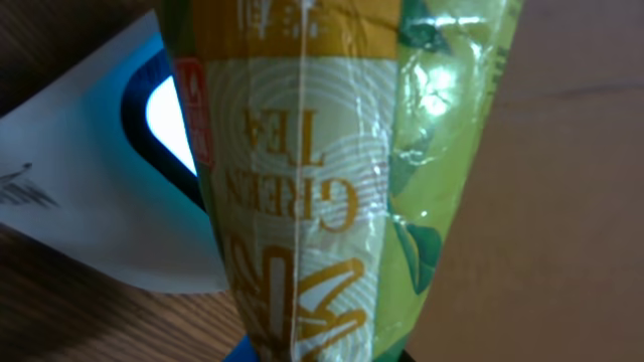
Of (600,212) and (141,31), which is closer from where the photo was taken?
(141,31)

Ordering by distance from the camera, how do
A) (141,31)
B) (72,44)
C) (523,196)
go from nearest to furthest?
1. (141,31)
2. (72,44)
3. (523,196)

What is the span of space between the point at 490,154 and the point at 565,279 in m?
0.160

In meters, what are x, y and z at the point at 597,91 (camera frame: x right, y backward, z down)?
(0.154, -0.178, -0.049)

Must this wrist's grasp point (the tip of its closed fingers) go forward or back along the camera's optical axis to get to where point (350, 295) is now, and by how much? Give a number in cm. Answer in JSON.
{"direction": "back", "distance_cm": 3.5}

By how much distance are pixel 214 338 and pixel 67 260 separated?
0.090 metres

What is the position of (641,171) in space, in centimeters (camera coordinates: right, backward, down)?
(20.2, -20.2, -0.5)

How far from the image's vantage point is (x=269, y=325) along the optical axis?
61 millimetres

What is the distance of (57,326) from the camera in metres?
0.120

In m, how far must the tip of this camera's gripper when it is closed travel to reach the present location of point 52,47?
0.119

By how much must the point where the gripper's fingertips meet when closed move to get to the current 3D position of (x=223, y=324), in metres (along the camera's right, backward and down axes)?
(-0.055, -0.093, 0.049)

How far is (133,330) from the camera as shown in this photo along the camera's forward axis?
0.144 metres

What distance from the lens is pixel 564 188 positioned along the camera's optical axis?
0.754 ft

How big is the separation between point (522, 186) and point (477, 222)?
0.056m

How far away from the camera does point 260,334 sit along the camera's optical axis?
62 mm

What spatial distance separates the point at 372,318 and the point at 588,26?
0.186 m

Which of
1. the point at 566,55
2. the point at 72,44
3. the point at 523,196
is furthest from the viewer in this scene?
the point at 523,196

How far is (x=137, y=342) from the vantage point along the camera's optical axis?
14.5 cm

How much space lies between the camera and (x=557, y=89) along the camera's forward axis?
0.606 feet

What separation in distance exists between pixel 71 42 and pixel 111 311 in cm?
10.6

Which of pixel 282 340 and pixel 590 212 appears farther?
pixel 590 212

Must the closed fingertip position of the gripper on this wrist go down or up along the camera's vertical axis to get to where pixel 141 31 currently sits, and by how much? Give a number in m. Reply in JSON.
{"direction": "up", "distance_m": 0.073}

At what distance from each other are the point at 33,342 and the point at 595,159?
0.301 metres

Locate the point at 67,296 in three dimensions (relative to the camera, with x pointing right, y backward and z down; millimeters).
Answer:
(-96, -123, 45)

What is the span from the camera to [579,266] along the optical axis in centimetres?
27.6

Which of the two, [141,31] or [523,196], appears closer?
[141,31]

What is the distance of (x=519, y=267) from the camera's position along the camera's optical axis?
30.5cm
